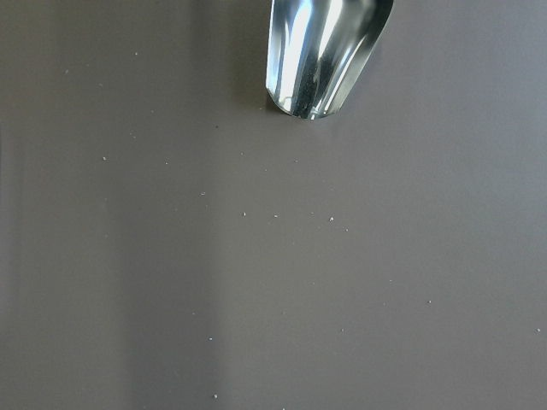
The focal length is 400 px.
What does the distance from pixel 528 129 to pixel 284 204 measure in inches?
9.26

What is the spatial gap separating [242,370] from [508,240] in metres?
0.278

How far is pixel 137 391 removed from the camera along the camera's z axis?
0.376 meters

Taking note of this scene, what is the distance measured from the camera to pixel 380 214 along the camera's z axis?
1.204 feet

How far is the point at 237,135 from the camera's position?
362 millimetres

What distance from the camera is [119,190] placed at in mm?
364

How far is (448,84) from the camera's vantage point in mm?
360

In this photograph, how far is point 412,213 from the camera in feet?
1.204

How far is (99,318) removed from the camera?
1.217 ft

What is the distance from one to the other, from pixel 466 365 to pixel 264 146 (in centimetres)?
28.3

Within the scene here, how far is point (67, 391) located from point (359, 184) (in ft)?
1.114

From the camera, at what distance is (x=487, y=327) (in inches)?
14.73

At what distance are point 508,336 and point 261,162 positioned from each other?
286 millimetres

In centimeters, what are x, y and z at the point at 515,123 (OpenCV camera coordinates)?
(22.2, -7.4, 36.2)

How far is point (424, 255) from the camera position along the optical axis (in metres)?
0.369

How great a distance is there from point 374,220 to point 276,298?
0.117m

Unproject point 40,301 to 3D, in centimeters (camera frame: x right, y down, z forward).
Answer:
(-21.9, 9.1, 37.0)

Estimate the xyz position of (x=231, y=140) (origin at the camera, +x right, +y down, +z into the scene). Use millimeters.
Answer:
(-40, -58, 362)
